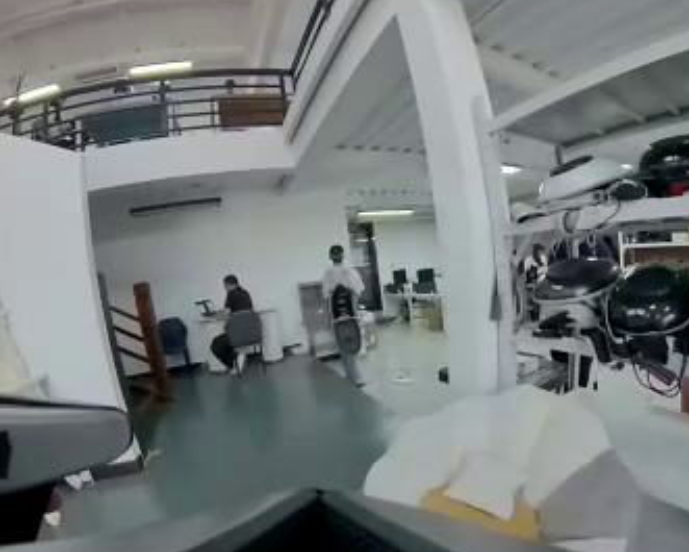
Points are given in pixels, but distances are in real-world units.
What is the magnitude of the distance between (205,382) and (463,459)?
10.486 ft

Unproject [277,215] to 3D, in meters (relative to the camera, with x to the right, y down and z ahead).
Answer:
(-0.935, -0.875, 4.485)

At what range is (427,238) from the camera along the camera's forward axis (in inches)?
232.69

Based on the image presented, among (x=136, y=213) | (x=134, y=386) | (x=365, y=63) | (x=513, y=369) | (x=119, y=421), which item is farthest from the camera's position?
(x=136, y=213)

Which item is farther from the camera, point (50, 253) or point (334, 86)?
point (334, 86)

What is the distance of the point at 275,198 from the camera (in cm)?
448.8

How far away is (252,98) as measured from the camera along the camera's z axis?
3.449 metres

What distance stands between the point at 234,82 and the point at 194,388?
3.635 meters

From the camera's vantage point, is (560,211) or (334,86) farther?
(334,86)

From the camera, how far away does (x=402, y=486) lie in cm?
93.1

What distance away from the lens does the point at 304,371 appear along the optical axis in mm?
3496

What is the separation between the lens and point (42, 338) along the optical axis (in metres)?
1.351

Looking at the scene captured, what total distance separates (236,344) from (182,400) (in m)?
0.865

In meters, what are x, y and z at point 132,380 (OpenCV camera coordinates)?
(-2.515, 1.144, 3.114)

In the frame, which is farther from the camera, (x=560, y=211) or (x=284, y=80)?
(x=284, y=80)

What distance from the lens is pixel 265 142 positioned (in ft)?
10.913

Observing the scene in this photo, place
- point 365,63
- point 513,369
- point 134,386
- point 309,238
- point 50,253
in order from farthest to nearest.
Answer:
point 309,238 > point 134,386 > point 365,63 > point 50,253 > point 513,369

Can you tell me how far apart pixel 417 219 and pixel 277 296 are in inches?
118.42

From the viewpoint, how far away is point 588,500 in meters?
0.620

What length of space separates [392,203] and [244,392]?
379.0 centimetres

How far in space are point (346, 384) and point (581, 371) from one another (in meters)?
2.049

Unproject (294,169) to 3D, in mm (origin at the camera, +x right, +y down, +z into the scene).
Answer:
(-554, -1222, 3590)

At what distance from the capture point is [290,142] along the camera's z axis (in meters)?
3.406
